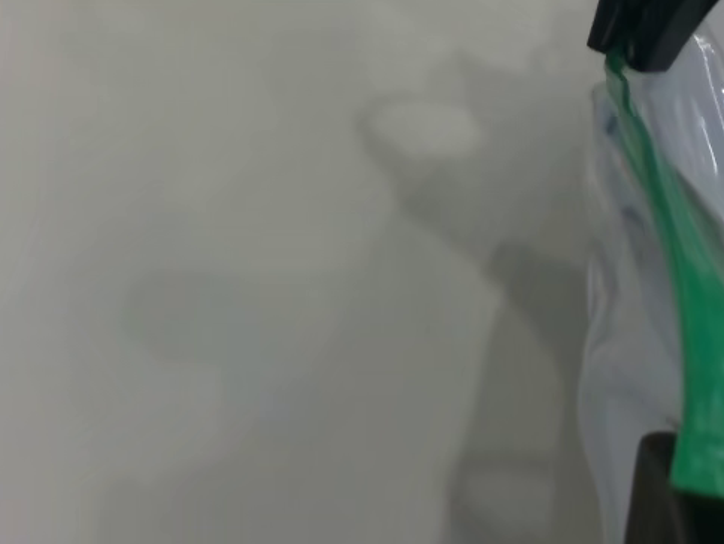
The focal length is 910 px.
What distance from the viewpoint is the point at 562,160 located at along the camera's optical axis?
0.341m

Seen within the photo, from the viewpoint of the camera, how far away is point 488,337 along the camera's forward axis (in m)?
0.291

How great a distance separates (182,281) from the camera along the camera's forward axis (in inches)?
11.70

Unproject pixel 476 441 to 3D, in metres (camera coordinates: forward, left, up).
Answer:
(0.268, -0.034, -0.050)

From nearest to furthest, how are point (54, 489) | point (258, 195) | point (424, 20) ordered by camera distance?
1. point (54, 489)
2. point (258, 195)
3. point (424, 20)

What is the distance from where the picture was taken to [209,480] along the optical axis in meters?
0.256

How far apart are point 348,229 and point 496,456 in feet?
0.312

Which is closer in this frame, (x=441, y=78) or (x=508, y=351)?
(x=508, y=351)

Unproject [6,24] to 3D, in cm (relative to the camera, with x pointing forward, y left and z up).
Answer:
(36.8, 14.0, 9.8)

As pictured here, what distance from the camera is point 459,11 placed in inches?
15.41

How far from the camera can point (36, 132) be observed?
33.4 centimetres

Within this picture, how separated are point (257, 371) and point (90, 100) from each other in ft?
0.443

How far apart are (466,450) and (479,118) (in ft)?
0.464

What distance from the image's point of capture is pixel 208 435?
0.264 meters

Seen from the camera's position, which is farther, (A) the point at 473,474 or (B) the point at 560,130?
(B) the point at 560,130

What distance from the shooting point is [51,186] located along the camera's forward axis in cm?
31.9

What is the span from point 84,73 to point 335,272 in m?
0.133
